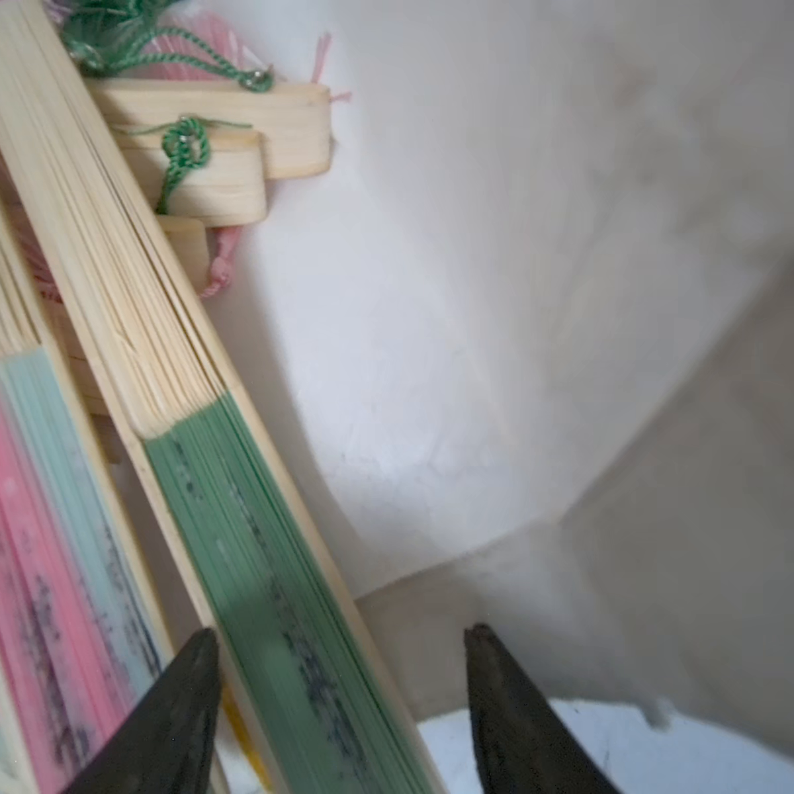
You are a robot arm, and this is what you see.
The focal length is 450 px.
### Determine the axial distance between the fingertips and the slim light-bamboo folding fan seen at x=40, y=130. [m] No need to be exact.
0.07

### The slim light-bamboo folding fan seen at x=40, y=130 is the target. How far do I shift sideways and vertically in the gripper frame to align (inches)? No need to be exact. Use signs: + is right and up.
(-3, 4)

